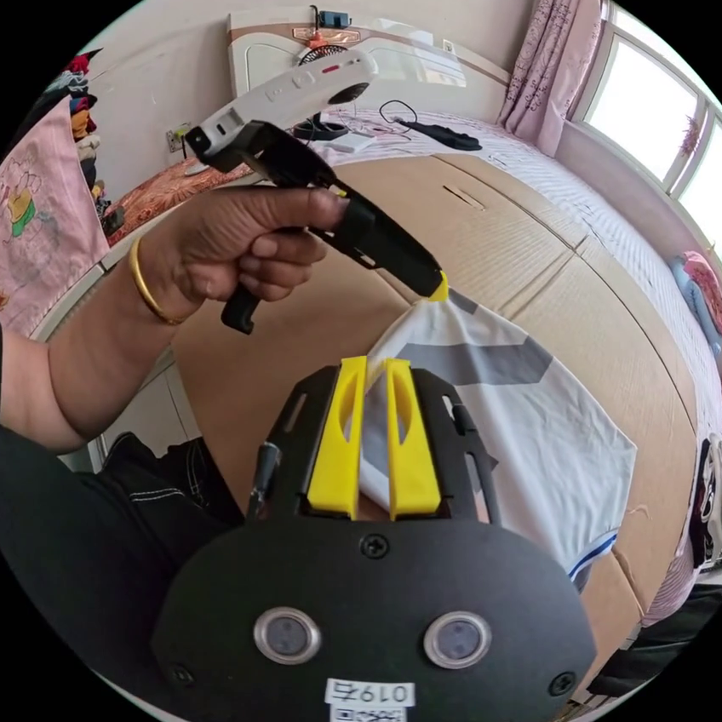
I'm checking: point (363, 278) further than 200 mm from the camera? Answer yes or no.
yes
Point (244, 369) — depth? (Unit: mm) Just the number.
293
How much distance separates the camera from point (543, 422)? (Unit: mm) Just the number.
240
